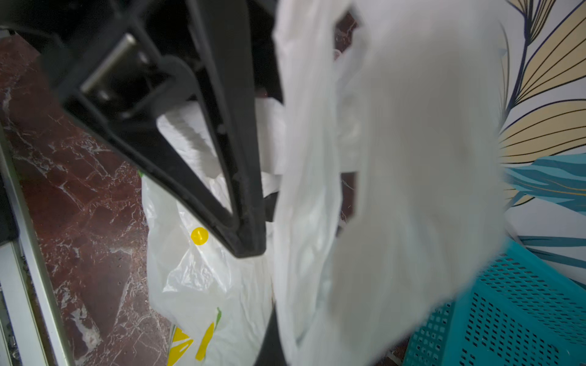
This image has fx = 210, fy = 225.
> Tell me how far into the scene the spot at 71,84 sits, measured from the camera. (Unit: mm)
Close to 57 mm.
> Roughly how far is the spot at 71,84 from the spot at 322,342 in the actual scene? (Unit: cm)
Just about 12 cm.
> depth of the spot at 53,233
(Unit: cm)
29 cm.
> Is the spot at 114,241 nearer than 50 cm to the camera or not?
yes
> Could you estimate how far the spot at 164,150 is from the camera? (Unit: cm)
Close to 8 cm.
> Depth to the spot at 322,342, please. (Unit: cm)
Approximately 9 cm.
